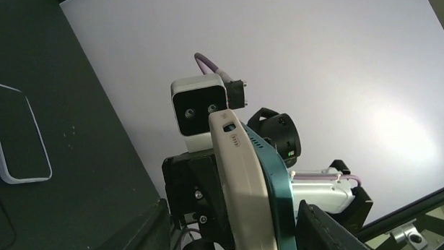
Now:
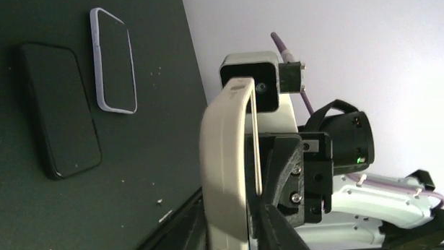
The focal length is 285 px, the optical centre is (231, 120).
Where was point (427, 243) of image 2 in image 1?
[356, 221]
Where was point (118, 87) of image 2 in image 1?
[25, 156]
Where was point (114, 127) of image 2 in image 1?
[27, 199]
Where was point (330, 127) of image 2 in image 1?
moved
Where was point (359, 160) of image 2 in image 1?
moved
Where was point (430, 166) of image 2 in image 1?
[351, 153]
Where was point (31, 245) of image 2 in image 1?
out of view
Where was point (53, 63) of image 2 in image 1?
out of view
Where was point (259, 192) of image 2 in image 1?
moved
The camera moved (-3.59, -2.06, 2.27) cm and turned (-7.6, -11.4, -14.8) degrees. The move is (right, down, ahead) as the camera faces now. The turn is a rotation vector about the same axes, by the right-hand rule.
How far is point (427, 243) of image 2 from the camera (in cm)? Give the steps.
Same point in image 1: (356, 221)
Lens distortion: small
Corrected for the turn = (356, 221) rotated by (7.6, 11.4, 14.8) degrees = (394, 226)
Parallax in x = 394 - 427 = -33 px
Pixels from centre = 394 - 231 = 163 px
Depth = (focal length * move right - pixels from centre * move ahead) / parallax = (285 * (-3.59) - 163 * 2.27) / (-33) = (-1023.15 - 370.01) / (-33) = -1393.16 / (-33) = 42.2 cm
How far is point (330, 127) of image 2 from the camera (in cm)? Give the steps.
Same point in image 1: it moved, so can't triangulate
Depth ~ 29.6 cm
